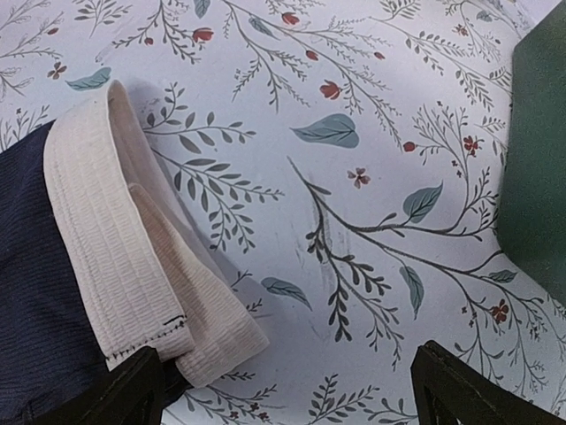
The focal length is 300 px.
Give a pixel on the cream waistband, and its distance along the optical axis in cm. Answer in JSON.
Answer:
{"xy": [115, 258], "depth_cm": 9.4}

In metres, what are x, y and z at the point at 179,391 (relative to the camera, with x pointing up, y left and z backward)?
(-0.073, 0.042, -0.102)

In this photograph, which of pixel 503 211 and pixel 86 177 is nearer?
pixel 86 177

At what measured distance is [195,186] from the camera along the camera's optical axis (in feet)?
0.421

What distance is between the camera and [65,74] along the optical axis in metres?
0.126

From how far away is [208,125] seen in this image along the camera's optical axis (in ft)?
0.441

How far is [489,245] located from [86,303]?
204 millimetres

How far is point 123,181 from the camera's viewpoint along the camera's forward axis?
0.098 metres

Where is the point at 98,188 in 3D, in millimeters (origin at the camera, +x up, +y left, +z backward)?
(8, 68, -96)

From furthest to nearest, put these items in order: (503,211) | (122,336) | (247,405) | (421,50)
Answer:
(421,50) → (503,211) → (247,405) → (122,336)

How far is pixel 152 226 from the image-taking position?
0.353 feet

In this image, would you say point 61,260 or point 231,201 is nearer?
point 61,260

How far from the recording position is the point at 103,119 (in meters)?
0.099

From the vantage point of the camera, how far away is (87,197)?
95mm

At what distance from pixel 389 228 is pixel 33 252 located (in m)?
0.157

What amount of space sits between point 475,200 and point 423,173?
0.041 meters

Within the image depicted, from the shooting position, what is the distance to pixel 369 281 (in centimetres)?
13.4

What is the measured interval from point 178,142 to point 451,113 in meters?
0.161
